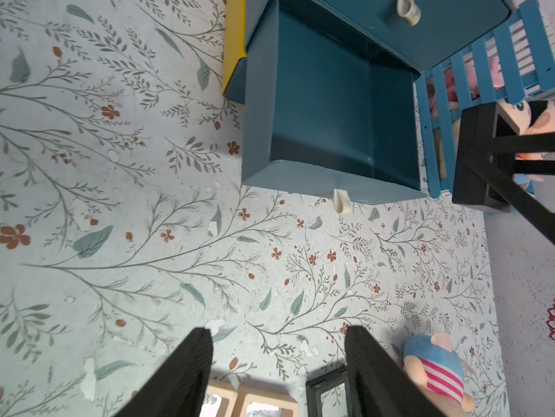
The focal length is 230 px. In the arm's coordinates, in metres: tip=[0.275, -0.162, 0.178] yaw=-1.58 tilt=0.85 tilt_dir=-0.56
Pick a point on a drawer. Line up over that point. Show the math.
Drawer: pixel (329, 128)
Going straight down, the gripper lands at: (199, 294)
Error right in the image ~ 0.111 m
Error up in the image ~ 0.167 m
Image right, in the arm's axes = (cos(yaw), sin(yaw)) = (cos(-1.58), sin(-1.58)) = (-0.009, -1.000)
Image up, in the arm's axes = (-sin(yaw), cos(yaw)) = (1.000, -0.009)
Move = error right * image right + error up * image up = 0.111 * (-0.009, -1.000) + 0.167 * (1.000, -0.009) = (0.166, -0.113) m
Target = tip + move = (0.275, -0.162) + (0.166, -0.113) = (0.441, -0.275) m
Distance to move = sqrt(0.166**2 + (-0.113)**2) = 0.201 m
Lined up before the move (within 0.02 m)? 0.201 >= 0.02, so no
